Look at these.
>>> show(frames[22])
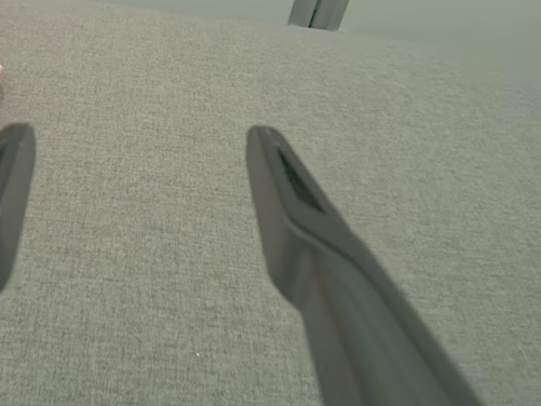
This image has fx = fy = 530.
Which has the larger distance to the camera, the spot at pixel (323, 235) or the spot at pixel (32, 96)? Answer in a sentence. Comparing how far the spot at pixel (323, 235) and the spot at pixel (32, 96) are from the camera, the farther is the spot at pixel (32, 96).
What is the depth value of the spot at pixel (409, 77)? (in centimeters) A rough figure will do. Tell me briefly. The spot at pixel (409, 77) sits 41 centimetres from the camera.
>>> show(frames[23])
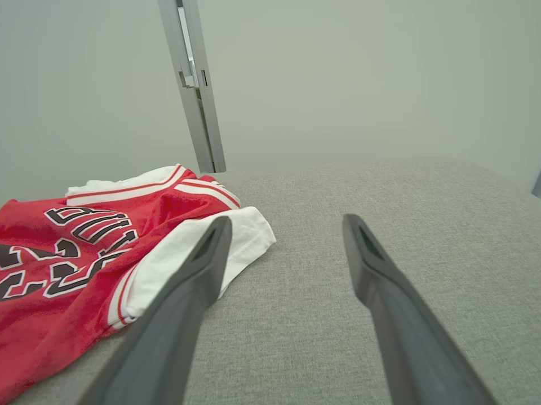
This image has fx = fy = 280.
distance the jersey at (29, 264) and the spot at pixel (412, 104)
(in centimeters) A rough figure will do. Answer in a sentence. The Euclidean distance from the jersey at (29, 264) to the spot at pixel (412, 104) measures 79 centimetres.
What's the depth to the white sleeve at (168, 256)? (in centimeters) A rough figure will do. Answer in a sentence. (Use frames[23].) Looking through the camera, the white sleeve at (168, 256) is about 23 centimetres away.
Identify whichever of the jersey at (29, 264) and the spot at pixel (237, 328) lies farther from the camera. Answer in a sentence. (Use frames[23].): Comparing how far the jersey at (29, 264) and the spot at pixel (237, 328) are from the camera, the farther is the jersey at (29, 264).
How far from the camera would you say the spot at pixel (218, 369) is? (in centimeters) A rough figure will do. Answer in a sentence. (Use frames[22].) Looking through the camera, the spot at pixel (218, 369) is about 21 centimetres away.
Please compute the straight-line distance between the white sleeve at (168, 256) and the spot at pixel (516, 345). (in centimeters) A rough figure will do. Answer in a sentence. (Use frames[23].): Measured in 3D, the distance from the white sleeve at (168, 256) to the spot at pixel (516, 345) is 27 centimetres.
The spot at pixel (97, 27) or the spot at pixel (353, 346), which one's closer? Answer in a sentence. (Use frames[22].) Weighing the spot at pixel (353, 346) against the spot at pixel (97, 27) for camera distance, the nearer is the spot at pixel (353, 346).
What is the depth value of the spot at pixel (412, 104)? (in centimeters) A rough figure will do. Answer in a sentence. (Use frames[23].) The distance between the lens and the spot at pixel (412, 104) is 69 centimetres.
